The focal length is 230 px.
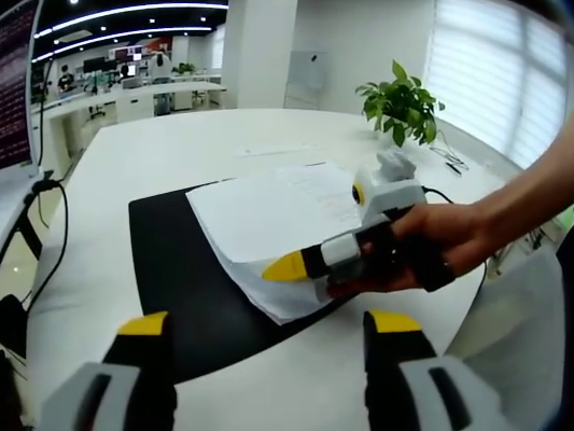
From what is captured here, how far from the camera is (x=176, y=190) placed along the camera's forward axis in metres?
0.39

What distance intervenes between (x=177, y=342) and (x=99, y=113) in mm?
6300

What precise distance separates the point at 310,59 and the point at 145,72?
131.42 inches

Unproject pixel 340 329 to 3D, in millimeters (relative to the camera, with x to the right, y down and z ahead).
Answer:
(62, 126, 226)

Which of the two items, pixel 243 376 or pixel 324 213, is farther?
pixel 324 213

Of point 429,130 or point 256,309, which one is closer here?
point 256,309

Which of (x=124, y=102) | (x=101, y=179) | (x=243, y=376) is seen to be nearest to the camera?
(x=243, y=376)

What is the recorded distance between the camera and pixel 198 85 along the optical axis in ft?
7.24

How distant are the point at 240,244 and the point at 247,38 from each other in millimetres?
2839

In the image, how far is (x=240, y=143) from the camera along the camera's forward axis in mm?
630

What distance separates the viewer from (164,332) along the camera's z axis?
0.08 m

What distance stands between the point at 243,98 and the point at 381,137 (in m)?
2.27

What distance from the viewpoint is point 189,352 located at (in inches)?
6.97

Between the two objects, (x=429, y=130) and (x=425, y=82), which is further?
(x=425, y=82)

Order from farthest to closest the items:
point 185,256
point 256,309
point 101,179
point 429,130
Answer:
point 429,130 > point 101,179 > point 185,256 > point 256,309

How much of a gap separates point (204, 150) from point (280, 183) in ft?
0.85

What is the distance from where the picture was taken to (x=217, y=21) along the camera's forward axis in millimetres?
4872

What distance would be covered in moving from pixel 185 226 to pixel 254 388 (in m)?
0.24

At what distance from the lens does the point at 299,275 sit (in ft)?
0.69

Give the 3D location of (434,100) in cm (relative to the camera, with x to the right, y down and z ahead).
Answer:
(64.0, -47.9, 72.6)

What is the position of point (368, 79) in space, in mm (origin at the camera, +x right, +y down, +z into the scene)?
(1077, -1715, 2385)

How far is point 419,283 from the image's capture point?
186 millimetres

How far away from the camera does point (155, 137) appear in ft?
2.04
